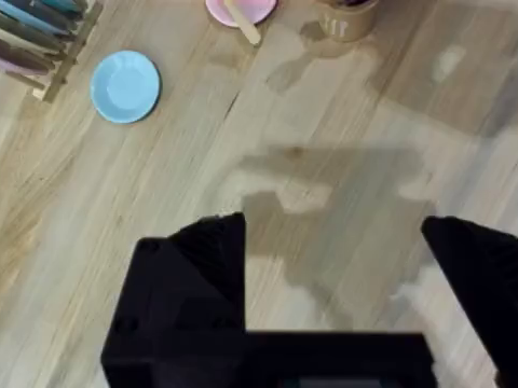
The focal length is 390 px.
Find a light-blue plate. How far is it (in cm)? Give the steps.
Location: (125, 81)
Endpoints: (99, 112), (150, 61)
Span in the image = √((150 − 99)² + (112 − 61)²) = 72 px
Actual span ≈ 7.9 cm
Distance from the camera = focal length × actual span ÷ span in the image = 390 × 7.9 ÷ 72 = 42.8 cm
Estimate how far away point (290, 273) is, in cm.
40.1
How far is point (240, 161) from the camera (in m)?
0.413
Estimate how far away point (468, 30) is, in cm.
38.0
